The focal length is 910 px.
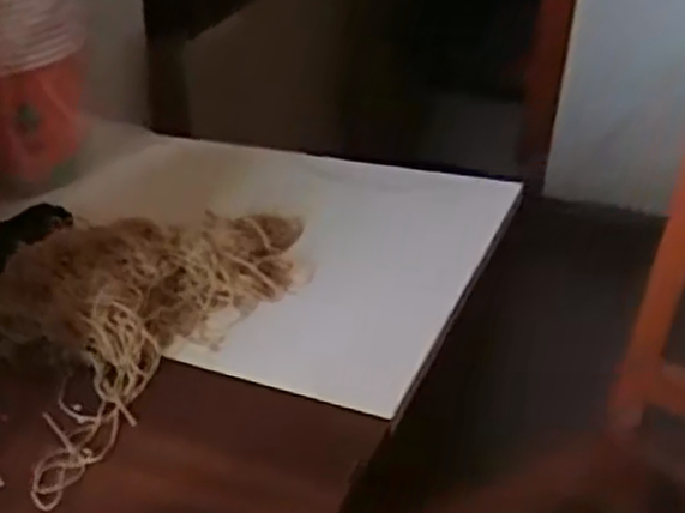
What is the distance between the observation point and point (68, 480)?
1.780 ft

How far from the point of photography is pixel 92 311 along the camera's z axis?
2.123ft

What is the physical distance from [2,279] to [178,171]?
0.290 meters

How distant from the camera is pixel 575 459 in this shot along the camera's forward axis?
3.388 feet

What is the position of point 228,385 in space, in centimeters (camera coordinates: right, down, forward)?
(-8.1, 9.1, 64.2)

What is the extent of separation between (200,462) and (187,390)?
0.073 metres

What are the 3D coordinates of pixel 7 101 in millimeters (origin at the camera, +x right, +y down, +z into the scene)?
(-302, -143, 798)

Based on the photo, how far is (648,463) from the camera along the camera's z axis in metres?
1.049

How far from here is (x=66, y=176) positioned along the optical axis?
2.977ft

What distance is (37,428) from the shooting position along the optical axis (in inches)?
23.02

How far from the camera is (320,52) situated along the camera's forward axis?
3.715 ft

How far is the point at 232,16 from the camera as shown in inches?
40.39

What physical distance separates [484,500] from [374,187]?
365mm

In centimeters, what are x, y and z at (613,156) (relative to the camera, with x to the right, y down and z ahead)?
(40.7, -15.1, 159.3)

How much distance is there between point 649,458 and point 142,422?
0.646 m

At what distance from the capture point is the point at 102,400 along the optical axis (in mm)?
616

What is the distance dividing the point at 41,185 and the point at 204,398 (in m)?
0.387

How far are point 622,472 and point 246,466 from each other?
601 mm
